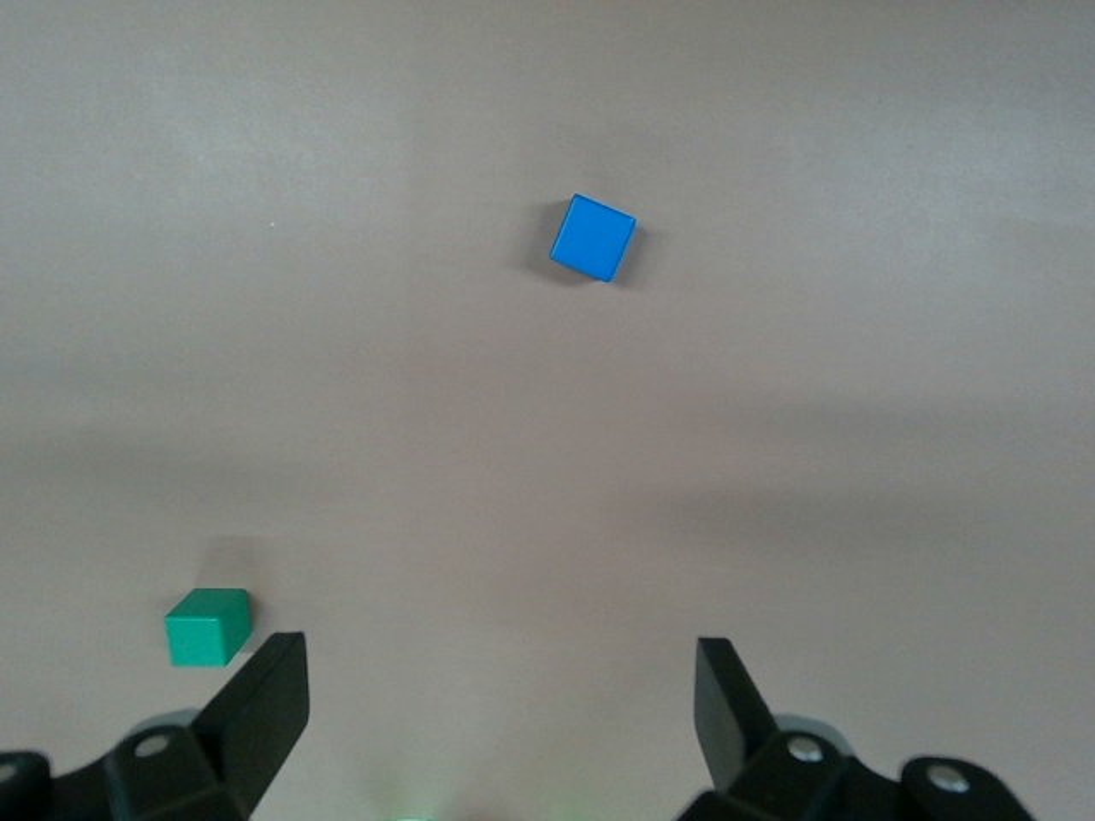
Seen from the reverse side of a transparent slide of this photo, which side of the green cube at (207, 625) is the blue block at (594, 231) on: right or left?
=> left
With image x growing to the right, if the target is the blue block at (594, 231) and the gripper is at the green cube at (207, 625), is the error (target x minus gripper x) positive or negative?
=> positive
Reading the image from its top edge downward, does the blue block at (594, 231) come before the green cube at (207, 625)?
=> yes
